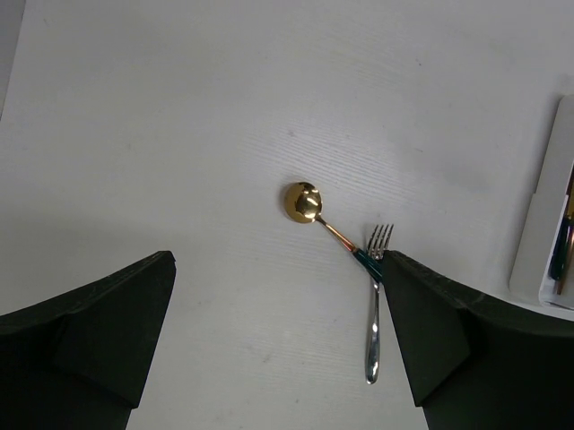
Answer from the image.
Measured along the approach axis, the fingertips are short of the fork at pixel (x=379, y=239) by 14.8 centimetres.
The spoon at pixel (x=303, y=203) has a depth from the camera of 35.1 centimetres.
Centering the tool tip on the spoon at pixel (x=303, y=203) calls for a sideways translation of 2.0 centimetres right.
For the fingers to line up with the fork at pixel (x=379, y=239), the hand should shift 10.7 centimetres right.
